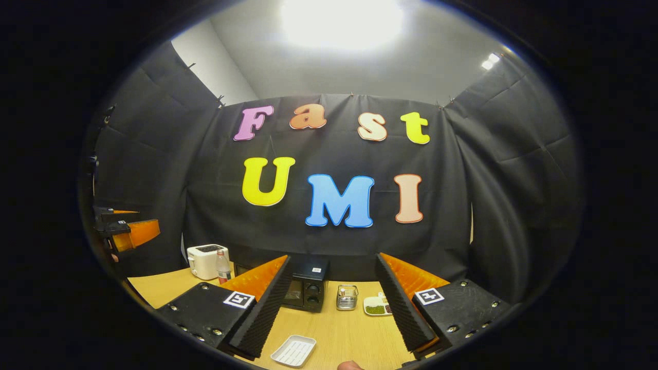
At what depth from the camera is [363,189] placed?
2.697ft

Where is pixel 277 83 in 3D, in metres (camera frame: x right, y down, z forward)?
(-0.767, -1.726, 1.835)

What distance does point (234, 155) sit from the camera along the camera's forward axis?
36.09 inches

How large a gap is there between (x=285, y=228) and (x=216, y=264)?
43.2 centimetres

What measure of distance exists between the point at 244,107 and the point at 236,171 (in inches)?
23.60

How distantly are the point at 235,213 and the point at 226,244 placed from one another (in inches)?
9.33

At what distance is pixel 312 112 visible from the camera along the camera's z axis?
94.5 centimetres

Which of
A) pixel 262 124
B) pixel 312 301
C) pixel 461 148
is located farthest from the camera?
pixel 262 124

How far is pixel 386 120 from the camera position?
908 mm

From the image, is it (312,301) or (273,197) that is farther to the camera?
(273,197)

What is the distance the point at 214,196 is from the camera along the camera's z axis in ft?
2.787

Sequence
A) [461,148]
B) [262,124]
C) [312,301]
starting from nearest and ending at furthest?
[312,301] < [461,148] < [262,124]

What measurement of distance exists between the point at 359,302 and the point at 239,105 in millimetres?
1558

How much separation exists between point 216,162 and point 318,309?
3.557 feet

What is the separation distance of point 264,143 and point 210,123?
1.964 feet

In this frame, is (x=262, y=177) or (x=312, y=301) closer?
(x=312, y=301)

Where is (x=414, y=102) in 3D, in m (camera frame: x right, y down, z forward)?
(0.608, -0.717, 0.933)

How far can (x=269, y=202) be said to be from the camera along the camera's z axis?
841 millimetres

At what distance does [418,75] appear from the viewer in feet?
4.454

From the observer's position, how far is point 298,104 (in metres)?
0.982

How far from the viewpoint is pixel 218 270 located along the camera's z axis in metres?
0.430

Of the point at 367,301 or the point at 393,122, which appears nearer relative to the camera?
the point at 367,301

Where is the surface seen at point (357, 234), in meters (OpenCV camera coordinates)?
(0.130, 0.260, 0.782)
